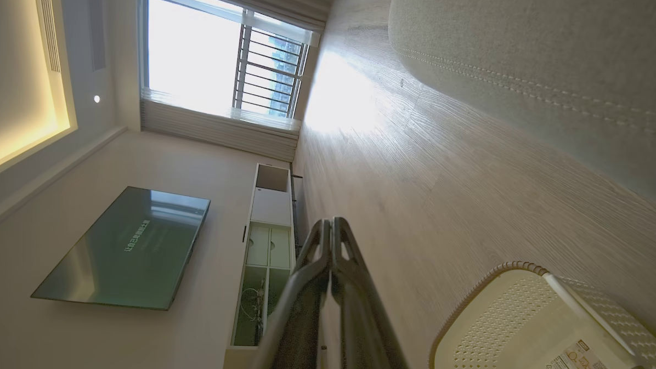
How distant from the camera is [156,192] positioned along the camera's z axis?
240.3cm

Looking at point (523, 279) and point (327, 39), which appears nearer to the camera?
point (523, 279)

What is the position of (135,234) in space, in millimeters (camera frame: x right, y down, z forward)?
(-1388, 366, 1956)

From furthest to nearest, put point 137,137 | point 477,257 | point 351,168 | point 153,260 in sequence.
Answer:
point 137,137 > point 153,260 > point 351,168 > point 477,257

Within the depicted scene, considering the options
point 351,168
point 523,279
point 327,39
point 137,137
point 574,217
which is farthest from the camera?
point 137,137

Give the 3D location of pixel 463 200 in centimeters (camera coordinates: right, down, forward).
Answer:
(33.1, 4.1, 66.4)

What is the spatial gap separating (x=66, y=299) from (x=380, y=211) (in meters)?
1.777

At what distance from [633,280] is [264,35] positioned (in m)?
3.675

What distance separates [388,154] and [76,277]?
1.923 m

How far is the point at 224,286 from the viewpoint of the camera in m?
1.869

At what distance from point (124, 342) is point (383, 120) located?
1752 millimetres

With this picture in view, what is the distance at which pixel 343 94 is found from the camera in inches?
74.71

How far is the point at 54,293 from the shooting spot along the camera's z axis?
1.467 metres

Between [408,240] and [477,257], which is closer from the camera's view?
[477,257]

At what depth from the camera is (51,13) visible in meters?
2.043

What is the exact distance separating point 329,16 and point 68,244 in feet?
10.082

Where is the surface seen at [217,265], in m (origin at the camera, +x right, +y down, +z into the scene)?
(-0.807, 0.595, 1.998)

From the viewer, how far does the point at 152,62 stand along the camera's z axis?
3.246m

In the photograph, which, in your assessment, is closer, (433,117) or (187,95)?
(433,117)

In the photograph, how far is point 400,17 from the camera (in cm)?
34.9

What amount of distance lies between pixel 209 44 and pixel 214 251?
251.8 centimetres

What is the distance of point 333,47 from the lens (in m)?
2.432

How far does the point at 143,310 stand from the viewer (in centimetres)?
159.8
